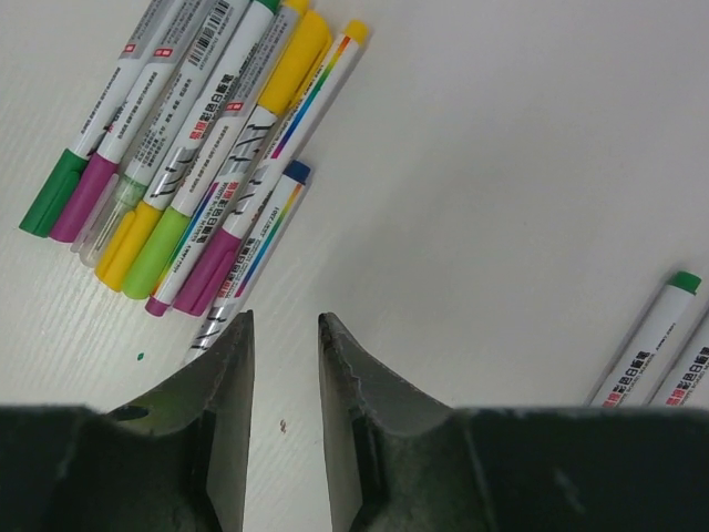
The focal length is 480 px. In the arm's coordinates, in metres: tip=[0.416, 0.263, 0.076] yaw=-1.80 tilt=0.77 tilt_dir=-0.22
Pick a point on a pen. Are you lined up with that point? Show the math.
Pen: pixel (204, 282)
Where the gripper would land if lowered straight down: (287, 288)
Offset right in the image ~ -0.036 m
Offset up in the image ~ 0.004 m
Image right, in the arm's axes = (cos(yaw), sin(yaw)) = (cos(-1.80), sin(-1.80)) = (-0.227, -0.974)
Image up, in the arm's axes = (-sin(yaw), cos(yaw)) = (0.974, -0.227)
Move = offset right * image right + offset up * image up = -0.036 * (-0.227, -0.974) + 0.004 * (0.974, -0.227) = (0.012, 0.034) m
Target = tip + move = (0.416, 0.263) + (0.012, 0.034) = (0.428, 0.297) m
Distance to move = sqrt(0.012**2 + 0.034**2) = 0.036 m
Lined up (within 0.02 m)? 0.036 >= 0.02, so no
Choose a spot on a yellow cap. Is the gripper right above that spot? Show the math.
Yellow cap: pixel (139, 222)
Where the gripper would land if lowered straight down: (287, 288)
Offset right in the image ~ -0.062 m
Offset up in the image ~ 0.030 m
Image right, in the arm's axes = (cos(yaw), sin(yaw)) = (cos(-1.80), sin(-1.80)) = (-0.227, -0.974)
Image up, in the arm's axes = (-sin(yaw), cos(yaw)) = (0.974, -0.227)
Move = offset right * image right + offset up * image up = -0.062 * (-0.227, -0.974) + 0.030 * (0.974, -0.227) = (0.043, 0.054) m
Target = tip + move = (0.416, 0.263) + (0.043, 0.054) = (0.459, 0.317) m
Distance to move = sqrt(0.043**2 + 0.054**2) = 0.069 m
Lined up (within 0.02 m)? 0.069 >= 0.02, so no
